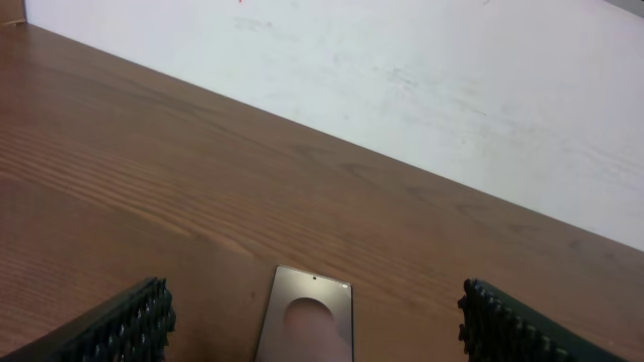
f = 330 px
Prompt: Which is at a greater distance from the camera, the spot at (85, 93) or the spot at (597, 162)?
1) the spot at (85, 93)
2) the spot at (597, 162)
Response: 2

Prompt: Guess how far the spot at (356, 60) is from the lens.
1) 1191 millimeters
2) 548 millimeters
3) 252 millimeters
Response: 2

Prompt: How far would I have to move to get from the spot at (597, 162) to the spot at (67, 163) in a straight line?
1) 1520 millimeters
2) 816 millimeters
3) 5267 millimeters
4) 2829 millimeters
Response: 2

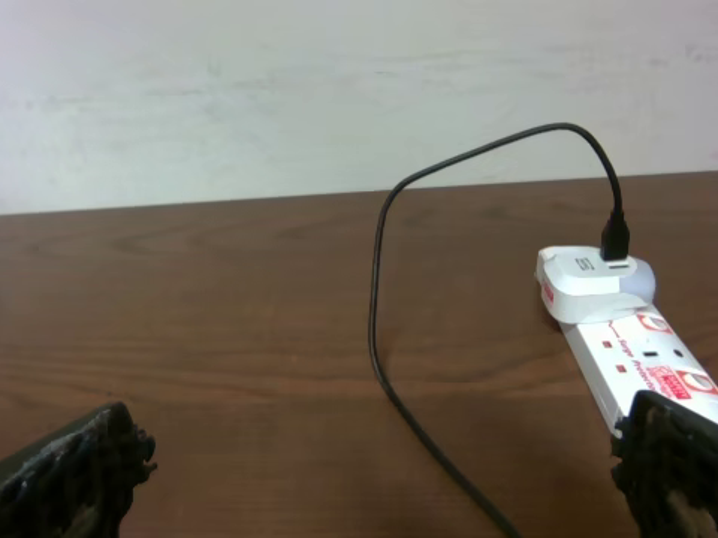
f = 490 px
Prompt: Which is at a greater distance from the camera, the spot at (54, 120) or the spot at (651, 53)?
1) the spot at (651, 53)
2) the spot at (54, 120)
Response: 2

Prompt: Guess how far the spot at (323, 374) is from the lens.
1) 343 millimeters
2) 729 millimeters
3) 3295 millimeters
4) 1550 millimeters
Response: 1

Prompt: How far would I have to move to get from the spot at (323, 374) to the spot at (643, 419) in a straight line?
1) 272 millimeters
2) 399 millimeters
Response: 1

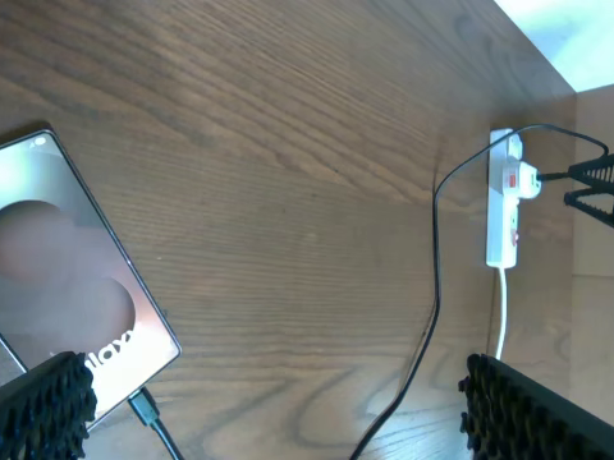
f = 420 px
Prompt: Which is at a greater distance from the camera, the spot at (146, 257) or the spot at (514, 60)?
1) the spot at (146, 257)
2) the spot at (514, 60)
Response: 2

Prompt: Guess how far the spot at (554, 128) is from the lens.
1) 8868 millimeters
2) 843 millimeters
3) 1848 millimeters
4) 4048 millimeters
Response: 2

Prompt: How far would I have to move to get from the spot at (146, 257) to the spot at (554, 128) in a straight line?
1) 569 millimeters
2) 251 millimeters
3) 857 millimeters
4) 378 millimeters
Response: 3

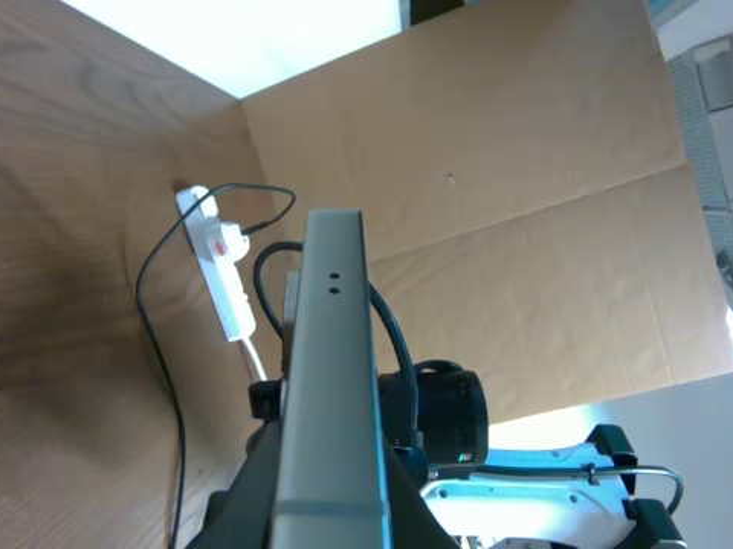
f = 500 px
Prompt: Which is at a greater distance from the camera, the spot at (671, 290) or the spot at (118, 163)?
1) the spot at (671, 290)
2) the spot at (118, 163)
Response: 1

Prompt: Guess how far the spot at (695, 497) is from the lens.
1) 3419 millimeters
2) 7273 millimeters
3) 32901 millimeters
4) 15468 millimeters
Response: 1

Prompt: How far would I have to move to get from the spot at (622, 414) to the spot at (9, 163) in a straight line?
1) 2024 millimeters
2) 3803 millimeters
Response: 2

